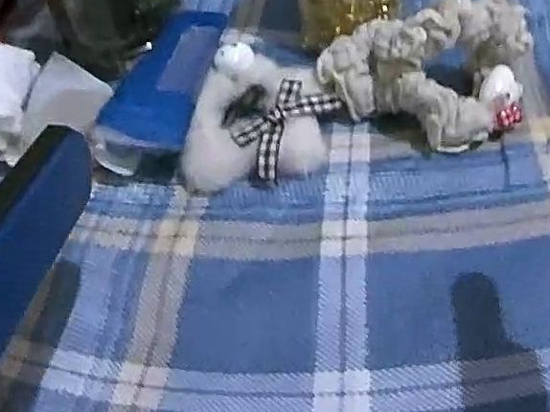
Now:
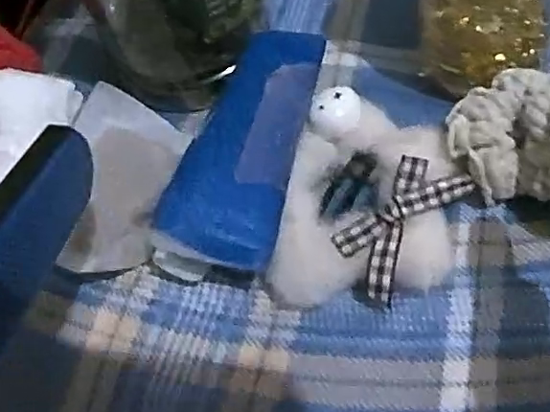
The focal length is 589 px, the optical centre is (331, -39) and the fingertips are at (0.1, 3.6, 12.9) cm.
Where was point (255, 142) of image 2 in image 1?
[171, 69]
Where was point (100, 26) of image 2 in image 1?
[56, 9]
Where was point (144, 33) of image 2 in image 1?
[90, 15]
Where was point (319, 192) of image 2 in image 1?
[221, 112]
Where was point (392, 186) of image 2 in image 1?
[275, 100]
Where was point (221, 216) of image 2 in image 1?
[144, 112]
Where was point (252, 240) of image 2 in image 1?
[167, 127]
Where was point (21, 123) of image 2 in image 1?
out of view
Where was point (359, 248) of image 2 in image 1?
[251, 140]
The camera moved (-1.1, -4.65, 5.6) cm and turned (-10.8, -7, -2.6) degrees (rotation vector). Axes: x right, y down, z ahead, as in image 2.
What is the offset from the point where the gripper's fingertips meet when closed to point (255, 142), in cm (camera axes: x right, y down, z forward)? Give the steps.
Match in image 1: (171, 69)
Lens distortion: small
Without the rotation = (171, 69) rotated by (10.8, 7, 2.6) degrees = (246, -50)
Parallax in y = -50 - 142 = -192 px
Pixels from centre = -50 - (-39) = -11 px
Depth = (focal length * move down - pixels from centre * move ahead) / parallax = (589 * (-4.65) - (-11) * 5.6) / (-192) = (-2738.85 - (-61.6)) / (-192) = -2677.25 / (-192) = 13.9 cm
Right of the camera ~ -1.9 cm
Down from the camera ~ 4.5 cm
Offset = (right, down, depth) - fingertips = (-1.9, 4.5, 13.9) - (0.1, 3.6, 12.9) = (-2.0, 0.9, 1.0) cm
Between the fingers? maybe
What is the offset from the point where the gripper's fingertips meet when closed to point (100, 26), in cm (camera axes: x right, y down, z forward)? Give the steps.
Match in image 1: (56, 9)
Lens distortion: large, but it mostly cancels out here
Without the rotation = (56, 9) rotated by (10.8, 7, 2.6) degrees = (139, -113)
Parallax in y = -113 - 26 = -139 px
Pixels from centre = -113 - (-39) = -74 px
Depth = (focal length * move down - pixels from centre * move ahead) / parallax = (589 * (-4.65) - (-74) * 5.6) / (-139) = (-2738.85 - (-414.4)) / (-139) = -2324.45 / (-139) = 16.7 cm
Right of the camera ~ -7.0 cm
Down from the camera ~ 2.0 cm
Offset = (right, down, depth) - fingertips = (-7.0, 2.0, 16.7) - (0.1, 3.6, 12.9) = (-7.1, -1.6, 3.8) cm
Between the fingers? no
